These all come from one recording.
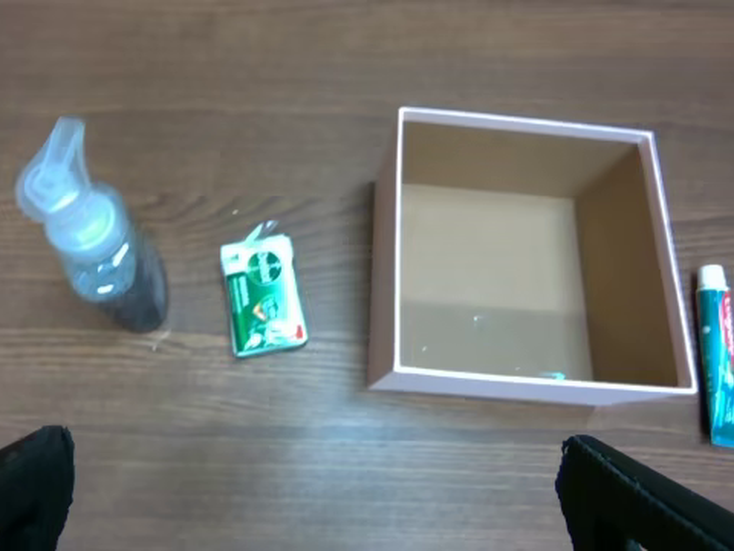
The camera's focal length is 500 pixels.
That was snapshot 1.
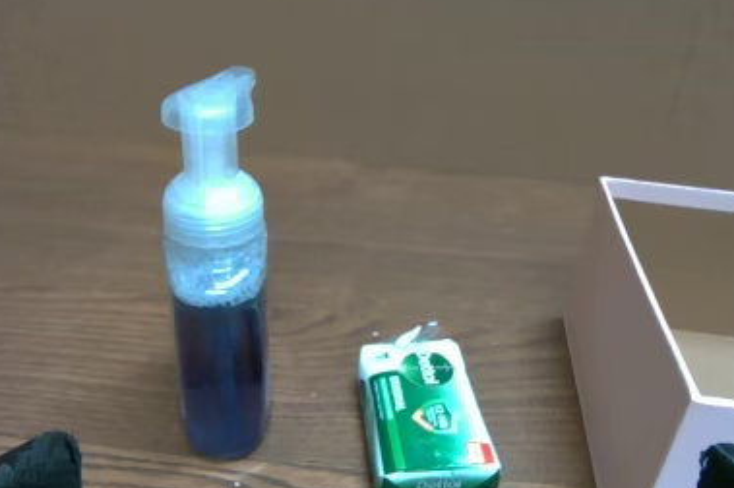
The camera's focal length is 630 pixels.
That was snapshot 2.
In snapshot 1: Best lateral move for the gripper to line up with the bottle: left.
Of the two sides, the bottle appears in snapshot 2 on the left.
